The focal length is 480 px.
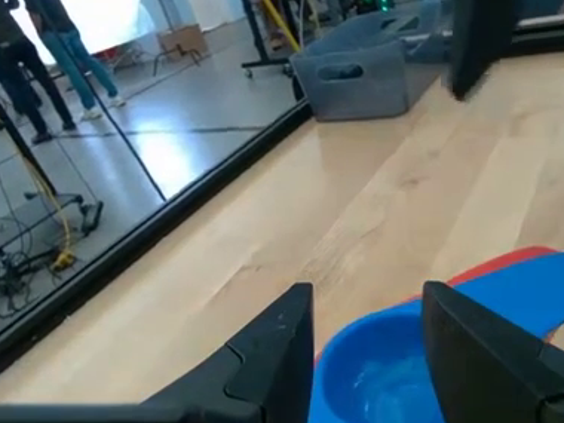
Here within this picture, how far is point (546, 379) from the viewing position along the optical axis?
0.060 metres

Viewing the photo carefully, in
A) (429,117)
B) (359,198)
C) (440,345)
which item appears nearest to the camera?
(440,345)

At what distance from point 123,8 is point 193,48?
2.561 ft

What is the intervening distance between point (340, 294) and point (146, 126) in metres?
4.211

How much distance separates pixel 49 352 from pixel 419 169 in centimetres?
33.0

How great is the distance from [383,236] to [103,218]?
2715 mm

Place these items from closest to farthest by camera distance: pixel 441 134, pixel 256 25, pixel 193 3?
1. pixel 441 134
2. pixel 256 25
3. pixel 193 3

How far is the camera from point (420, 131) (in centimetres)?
49.4

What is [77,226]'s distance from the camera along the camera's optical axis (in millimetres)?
2810

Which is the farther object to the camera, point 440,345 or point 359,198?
point 359,198

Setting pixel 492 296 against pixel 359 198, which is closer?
pixel 492 296

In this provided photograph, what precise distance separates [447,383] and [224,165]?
0.458 m

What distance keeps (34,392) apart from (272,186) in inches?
10.54

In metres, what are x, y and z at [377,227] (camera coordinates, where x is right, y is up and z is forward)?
(0.075, -0.013, 0.368)

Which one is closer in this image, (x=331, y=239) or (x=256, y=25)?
(x=331, y=239)

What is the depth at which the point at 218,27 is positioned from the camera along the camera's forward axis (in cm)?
521.2

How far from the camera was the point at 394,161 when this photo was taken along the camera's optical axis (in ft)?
1.492

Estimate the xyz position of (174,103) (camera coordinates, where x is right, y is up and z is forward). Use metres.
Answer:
(-1.004, 1.023, 4.703)

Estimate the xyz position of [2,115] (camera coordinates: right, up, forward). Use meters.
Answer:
(-1.461, 0.505, 2.674)

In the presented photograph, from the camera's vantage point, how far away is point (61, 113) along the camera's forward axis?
4215 millimetres

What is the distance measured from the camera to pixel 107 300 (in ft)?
1.303

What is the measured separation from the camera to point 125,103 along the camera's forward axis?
200.33 inches

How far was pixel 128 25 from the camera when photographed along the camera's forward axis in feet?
15.512
